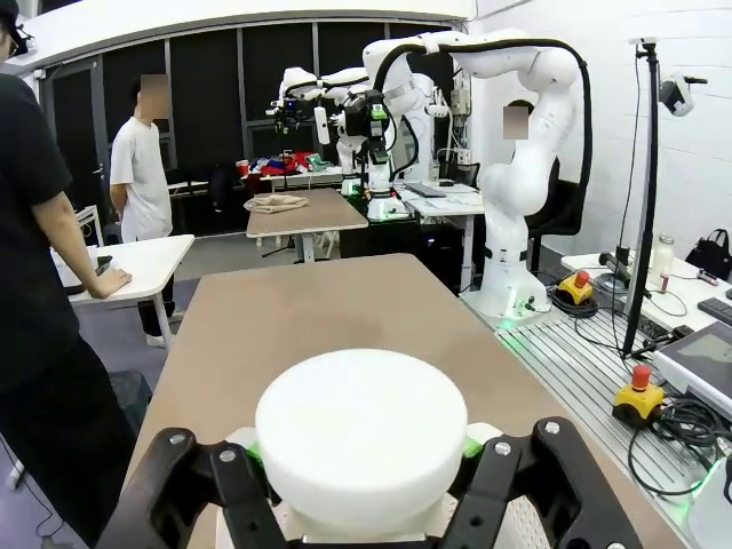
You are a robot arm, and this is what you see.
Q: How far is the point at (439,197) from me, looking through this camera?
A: Around 2.44 meters.
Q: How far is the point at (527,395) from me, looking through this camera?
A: Around 0.56 meters.
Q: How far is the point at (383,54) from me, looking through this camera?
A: Around 0.77 meters.
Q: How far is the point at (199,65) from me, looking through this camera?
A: Around 4.13 meters.
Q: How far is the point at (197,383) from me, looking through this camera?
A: Around 0.62 meters.
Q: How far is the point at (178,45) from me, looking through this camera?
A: Around 3.95 meters.
